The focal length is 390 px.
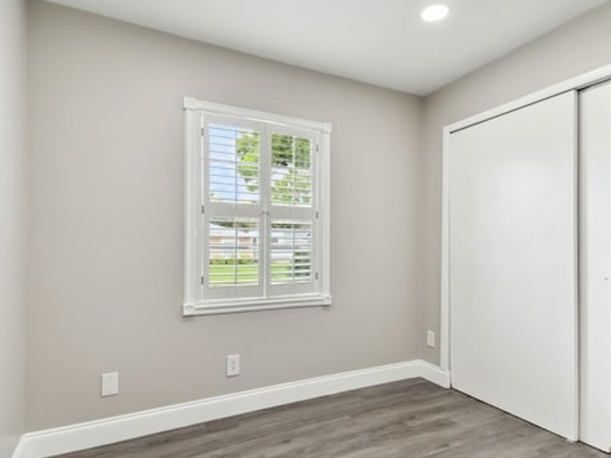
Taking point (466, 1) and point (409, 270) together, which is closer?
point (466, 1)

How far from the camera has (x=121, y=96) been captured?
249 cm

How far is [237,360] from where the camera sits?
274 cm

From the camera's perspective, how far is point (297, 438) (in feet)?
7.82

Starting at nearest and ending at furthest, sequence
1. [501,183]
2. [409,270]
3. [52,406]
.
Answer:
[52,406]
[501,183]
[409,270]

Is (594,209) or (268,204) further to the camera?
(268,204)

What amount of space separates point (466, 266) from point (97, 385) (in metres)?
2.72

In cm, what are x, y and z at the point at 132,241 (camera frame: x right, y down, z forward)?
(-106, 8, 247)

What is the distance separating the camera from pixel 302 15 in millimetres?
2407

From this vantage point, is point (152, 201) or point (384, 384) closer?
point (152, 201)

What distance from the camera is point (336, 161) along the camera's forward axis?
3.19 metres

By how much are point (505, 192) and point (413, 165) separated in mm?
957

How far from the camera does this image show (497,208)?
113 inches

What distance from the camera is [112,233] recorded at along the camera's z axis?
2.42 metres

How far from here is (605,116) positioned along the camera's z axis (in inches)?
87.3

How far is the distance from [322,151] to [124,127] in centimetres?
141

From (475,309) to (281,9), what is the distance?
250 cm

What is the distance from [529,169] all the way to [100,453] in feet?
10.5

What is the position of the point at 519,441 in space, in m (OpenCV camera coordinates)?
(1.32, 1.30, 2.31)

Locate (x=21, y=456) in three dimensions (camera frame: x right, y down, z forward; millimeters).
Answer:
(-1496, 1204, 2093)

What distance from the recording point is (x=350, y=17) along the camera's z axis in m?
2.42

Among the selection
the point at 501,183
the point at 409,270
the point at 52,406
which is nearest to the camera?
the point at 52,406

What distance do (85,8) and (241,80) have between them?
0.97m
